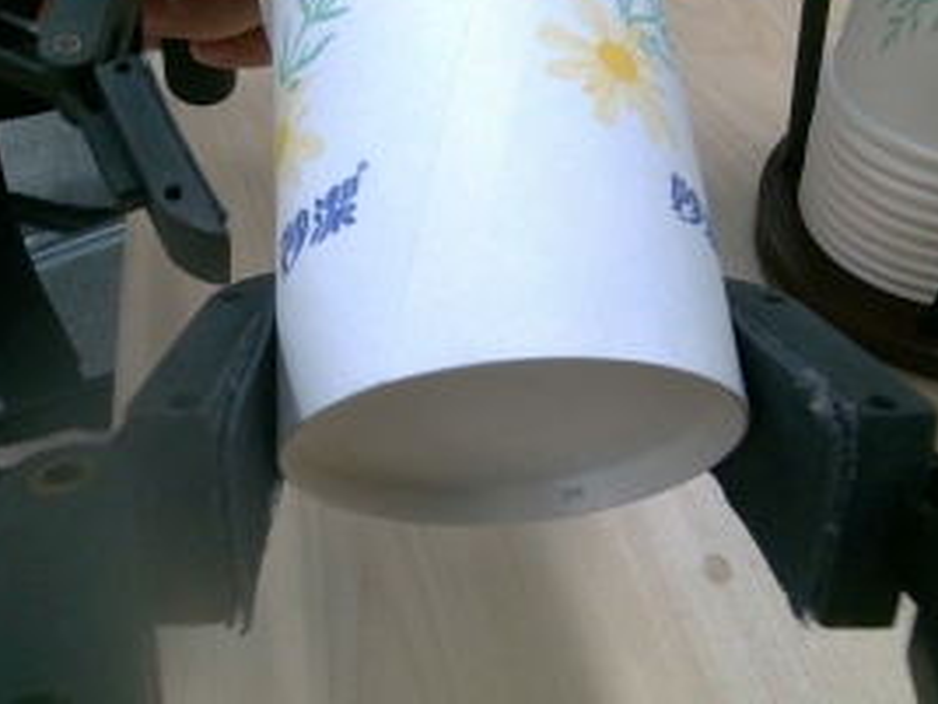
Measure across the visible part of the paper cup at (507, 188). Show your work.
Actual span ≈ 4.2 cm
Endpoints: (278, 197), (698, 181)
Span in pixels = √((698 − 278)² + (197 − 181)²) = 420 px
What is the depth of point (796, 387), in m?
0.07
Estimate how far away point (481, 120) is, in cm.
6.8
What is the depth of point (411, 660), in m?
0.17
